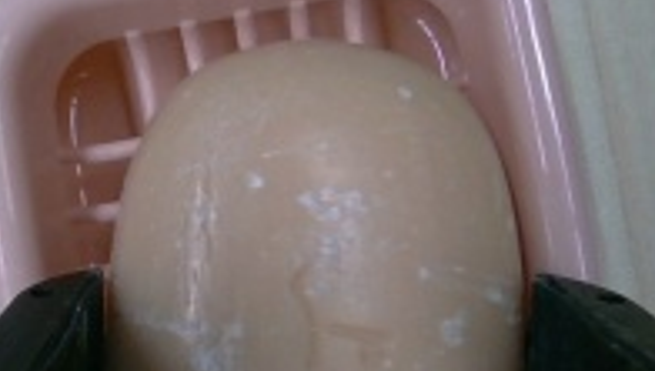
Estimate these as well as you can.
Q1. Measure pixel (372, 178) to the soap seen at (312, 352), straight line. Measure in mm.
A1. 18 mm

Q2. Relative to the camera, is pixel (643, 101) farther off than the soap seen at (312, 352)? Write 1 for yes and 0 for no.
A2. 1

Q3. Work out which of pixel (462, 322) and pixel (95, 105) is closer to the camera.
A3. Pixel (462, 322)

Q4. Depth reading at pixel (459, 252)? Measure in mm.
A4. 74 mm

